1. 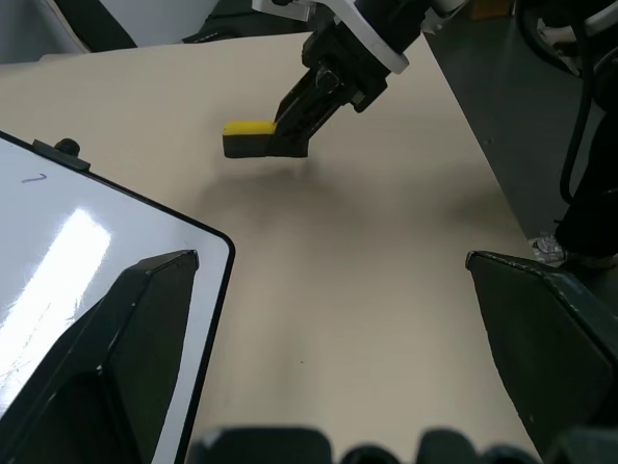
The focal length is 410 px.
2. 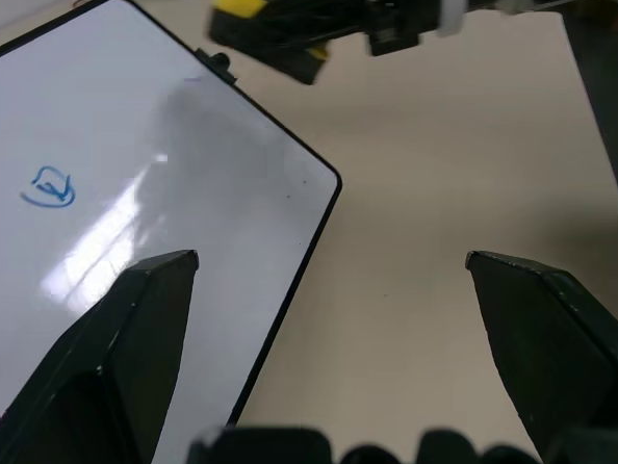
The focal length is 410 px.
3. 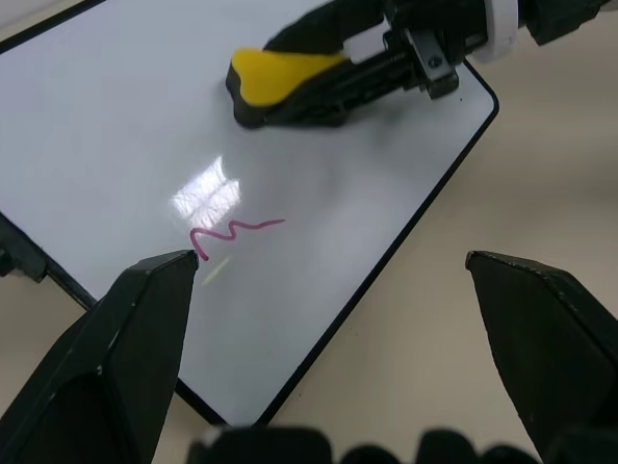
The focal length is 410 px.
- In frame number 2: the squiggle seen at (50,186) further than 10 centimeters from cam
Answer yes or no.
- yes
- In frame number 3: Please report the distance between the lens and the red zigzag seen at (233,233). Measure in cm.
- 19.7 centimeters
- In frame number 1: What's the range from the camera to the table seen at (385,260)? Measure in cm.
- 27.2 centimeters
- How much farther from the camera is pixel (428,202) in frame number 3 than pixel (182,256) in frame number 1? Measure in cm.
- 15.8 centimeters
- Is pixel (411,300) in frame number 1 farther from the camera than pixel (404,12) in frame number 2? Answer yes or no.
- yes
